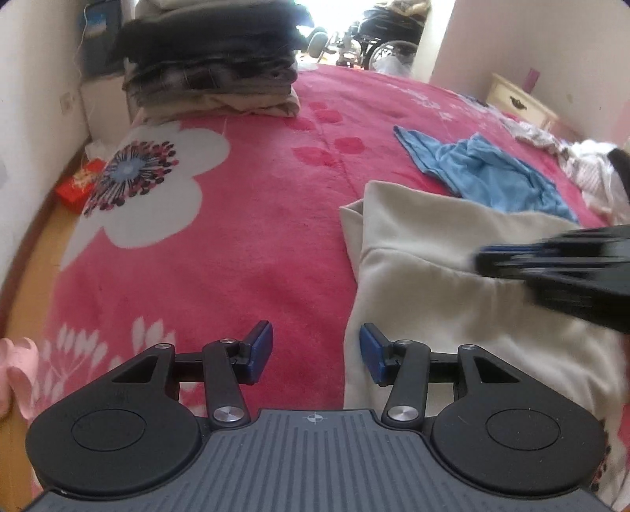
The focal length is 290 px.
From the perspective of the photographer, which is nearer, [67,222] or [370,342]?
[370,342]

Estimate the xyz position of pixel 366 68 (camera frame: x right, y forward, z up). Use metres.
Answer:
(0.349, 1.831, 1.400)

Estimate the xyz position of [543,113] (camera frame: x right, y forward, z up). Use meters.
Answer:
(1.153, 1.050, 0.749)

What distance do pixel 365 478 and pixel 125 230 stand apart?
0.256 m

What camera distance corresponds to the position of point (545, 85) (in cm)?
119.8

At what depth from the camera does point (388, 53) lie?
1.703 meters

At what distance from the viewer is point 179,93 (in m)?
0.308

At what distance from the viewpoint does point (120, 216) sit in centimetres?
22.7

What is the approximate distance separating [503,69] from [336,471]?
2090 mm

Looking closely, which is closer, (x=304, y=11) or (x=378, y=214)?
(x=378, y=214)

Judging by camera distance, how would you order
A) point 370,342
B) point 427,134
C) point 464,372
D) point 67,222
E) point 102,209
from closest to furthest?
point 464,372, point 370,342, point 102,209, point 427,134, point 67,222

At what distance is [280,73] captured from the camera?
34.2 centimetres

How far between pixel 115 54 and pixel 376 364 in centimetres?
40.8

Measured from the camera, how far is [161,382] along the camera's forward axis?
0.227 feet

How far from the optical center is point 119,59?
0.773 feet

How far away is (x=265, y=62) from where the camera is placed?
0.317 m

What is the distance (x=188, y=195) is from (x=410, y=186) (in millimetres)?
239

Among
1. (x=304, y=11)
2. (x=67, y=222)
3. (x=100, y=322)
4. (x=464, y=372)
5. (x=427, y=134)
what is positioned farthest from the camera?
(x=67, y=222)

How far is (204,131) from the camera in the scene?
33.0 centimetres

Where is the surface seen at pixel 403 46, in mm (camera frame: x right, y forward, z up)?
(591, 1626, 1499)

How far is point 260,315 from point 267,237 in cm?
7.1

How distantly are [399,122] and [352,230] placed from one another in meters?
0.329

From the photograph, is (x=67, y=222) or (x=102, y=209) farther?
(x=67, y=222)
